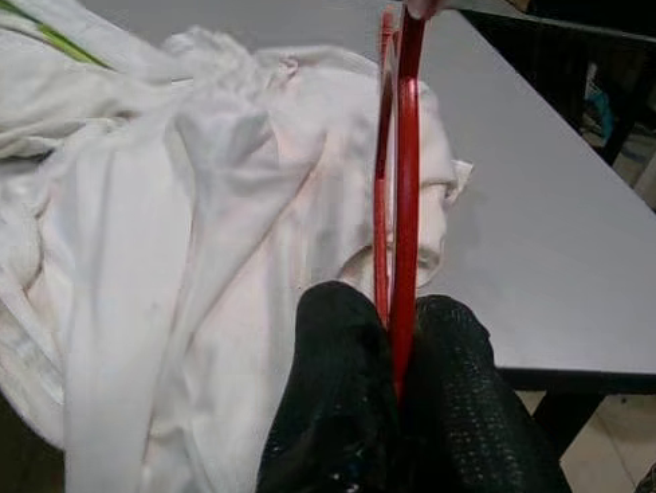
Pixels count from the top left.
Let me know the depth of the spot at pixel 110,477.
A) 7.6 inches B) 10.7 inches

A) 7.6 inches

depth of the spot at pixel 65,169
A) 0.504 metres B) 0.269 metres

B) 0.269 metres

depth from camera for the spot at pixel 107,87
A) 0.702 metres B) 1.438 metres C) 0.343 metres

C) 0.343 metres

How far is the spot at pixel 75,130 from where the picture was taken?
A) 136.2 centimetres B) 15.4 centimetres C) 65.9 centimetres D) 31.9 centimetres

D) 31.9 centimetres

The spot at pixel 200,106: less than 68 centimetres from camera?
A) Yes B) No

A) Yes

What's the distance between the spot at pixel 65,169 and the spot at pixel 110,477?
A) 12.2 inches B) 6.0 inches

B) 6.0 inches

